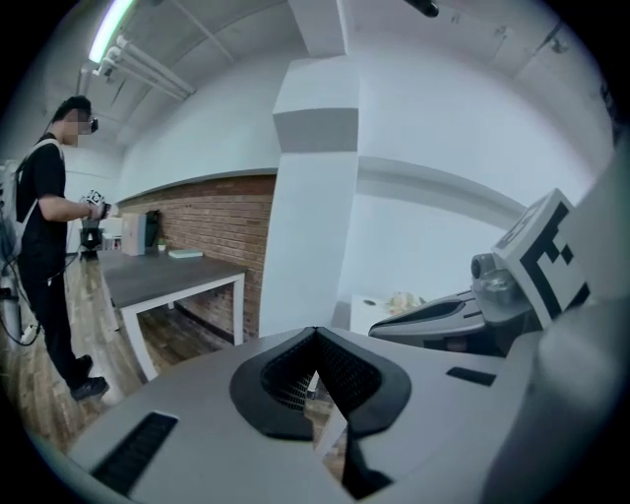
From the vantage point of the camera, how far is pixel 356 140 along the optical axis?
58.7 centimetres

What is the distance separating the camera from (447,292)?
0.735m

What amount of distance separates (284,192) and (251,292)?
2.502 ft

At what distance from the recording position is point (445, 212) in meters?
0.715

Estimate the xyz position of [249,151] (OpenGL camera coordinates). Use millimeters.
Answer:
(-425, 684, -838)

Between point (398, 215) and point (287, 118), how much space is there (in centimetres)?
78.1

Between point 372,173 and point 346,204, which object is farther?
point 372,173

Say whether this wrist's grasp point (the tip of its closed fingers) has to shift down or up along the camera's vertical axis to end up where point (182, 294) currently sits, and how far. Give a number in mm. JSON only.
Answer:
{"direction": "down", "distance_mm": 144}

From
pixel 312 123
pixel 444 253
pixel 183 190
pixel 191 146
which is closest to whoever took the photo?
pixel 312 123

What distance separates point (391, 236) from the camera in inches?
31.65

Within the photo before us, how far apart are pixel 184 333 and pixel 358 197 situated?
1.870 m

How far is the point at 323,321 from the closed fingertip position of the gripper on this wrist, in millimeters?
691

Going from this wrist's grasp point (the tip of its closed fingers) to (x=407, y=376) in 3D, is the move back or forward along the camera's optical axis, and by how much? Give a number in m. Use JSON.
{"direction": "back", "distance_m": 0.068}

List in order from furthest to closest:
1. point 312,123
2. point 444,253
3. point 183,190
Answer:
point 183,190 > point 444,253 > point 312,123

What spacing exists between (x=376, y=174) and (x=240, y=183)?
38.09 inches

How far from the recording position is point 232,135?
863mm

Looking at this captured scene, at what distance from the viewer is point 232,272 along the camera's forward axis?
90.3 cm

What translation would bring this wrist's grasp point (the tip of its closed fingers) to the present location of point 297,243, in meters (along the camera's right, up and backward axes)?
(-0.085, 0.101, -0.626)

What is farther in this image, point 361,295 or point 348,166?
point 361,295

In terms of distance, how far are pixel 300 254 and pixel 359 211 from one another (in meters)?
0.432

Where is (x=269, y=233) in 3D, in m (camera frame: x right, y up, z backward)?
(-0.235, 0.104, -0.775)

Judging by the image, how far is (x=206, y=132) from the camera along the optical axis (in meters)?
0.932

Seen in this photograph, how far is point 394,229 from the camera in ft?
2.617

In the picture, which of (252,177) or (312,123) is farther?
(252,177)

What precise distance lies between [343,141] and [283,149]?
327 mm

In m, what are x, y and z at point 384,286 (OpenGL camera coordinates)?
(0.424, -0.202, -0.828)

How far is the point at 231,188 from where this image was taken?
104.7 centimetres
